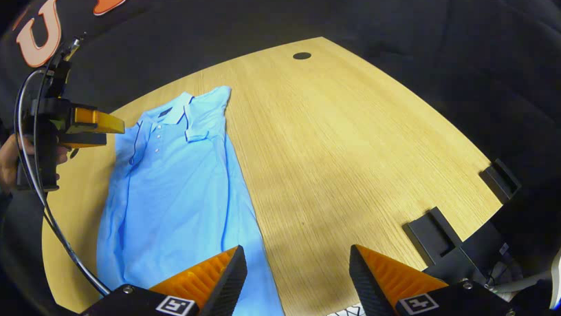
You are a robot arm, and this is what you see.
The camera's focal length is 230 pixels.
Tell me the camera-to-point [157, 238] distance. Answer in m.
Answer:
around 0.276 m
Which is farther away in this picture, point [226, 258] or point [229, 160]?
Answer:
point [229, 160]
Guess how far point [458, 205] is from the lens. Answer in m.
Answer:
around 0.224 m
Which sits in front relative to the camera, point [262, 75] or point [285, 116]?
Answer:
point [285, 116]
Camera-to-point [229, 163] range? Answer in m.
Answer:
around 0.349 m
